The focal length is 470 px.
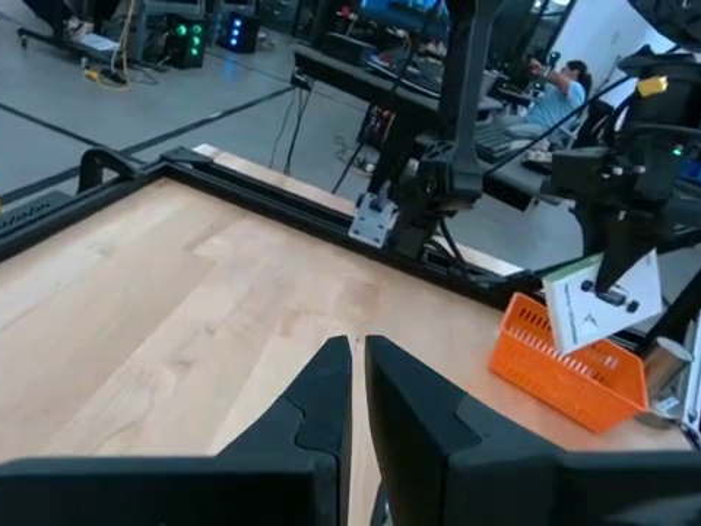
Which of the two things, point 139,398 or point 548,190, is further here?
point 548,190

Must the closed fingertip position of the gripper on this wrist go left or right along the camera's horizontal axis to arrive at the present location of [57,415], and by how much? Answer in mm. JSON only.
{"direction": "left", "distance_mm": 202}

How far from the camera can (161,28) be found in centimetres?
415.2

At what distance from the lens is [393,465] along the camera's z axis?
0.084 metres

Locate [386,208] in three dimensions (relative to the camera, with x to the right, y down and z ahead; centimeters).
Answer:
(5.3, -8.4, 73.7)

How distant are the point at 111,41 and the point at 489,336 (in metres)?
4.143

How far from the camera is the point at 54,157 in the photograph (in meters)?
2.343

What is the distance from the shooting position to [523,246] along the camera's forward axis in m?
3.121

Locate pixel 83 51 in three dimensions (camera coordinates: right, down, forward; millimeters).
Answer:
(-2096, -1661, 3539)

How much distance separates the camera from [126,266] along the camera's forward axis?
0.463 meters

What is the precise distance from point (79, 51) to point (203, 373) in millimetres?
4165

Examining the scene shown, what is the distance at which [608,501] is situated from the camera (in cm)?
3.7

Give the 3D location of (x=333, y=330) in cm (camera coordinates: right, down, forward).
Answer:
(-1.9, 7.1, 49.4)

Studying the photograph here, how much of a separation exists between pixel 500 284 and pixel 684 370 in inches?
8.94

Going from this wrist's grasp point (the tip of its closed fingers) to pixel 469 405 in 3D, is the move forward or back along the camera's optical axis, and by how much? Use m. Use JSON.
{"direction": "back", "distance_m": 0.038}

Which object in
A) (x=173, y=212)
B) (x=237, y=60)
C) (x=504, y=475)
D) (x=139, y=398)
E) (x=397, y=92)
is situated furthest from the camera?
(x=237, y=60)

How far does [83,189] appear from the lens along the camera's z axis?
58.6 centimetres

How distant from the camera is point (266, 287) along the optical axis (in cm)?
51.9

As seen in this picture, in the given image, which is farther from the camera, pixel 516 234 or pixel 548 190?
pixel 516 234

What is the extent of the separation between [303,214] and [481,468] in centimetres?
63.4

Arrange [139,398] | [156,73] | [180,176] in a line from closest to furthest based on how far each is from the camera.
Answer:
[139,398] < [180,176] < [156,73]

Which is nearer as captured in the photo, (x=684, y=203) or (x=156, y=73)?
(x=684, y=203)

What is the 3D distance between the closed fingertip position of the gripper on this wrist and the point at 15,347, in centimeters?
34.5

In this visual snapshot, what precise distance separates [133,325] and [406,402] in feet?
1.261

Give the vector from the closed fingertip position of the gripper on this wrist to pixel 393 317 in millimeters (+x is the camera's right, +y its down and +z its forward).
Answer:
(48, 43, 444)

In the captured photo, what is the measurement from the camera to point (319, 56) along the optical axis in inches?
48.09

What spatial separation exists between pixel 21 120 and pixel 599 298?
309.7 centimetres
